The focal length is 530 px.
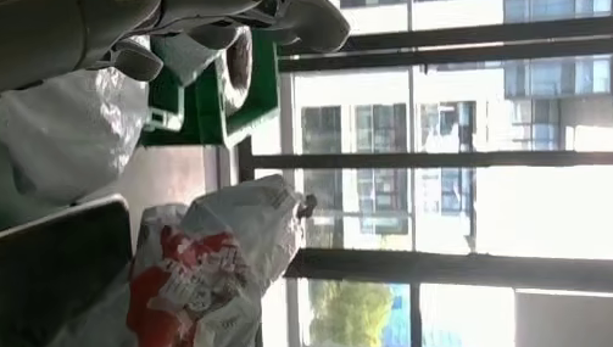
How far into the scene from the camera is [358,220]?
2320 millimetres

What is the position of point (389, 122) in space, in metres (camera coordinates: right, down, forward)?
(0.340, -0.217, 2.259)

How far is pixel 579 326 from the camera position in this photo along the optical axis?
2.107 meters

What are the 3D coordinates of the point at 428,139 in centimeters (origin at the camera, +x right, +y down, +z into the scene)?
(49.2, -14.2, 223.0)

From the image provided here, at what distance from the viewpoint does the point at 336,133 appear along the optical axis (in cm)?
231.3

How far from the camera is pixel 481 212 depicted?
2.210m

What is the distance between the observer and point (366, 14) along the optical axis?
225.2 centimetres

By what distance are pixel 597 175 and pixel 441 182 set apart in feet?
1.832

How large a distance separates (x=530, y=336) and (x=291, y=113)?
1295 mm

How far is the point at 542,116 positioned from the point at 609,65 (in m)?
0.287

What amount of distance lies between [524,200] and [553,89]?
44.0 cm

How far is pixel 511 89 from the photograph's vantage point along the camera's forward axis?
7.030 ft

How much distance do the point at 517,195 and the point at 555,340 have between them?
1.834ft

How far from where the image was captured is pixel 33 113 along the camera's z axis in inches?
9.86

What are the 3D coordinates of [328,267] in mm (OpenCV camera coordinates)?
(86, 400, 2308)

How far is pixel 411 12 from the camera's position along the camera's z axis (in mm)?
2200

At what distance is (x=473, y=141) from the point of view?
219.0cm

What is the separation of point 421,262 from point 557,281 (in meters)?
0.506
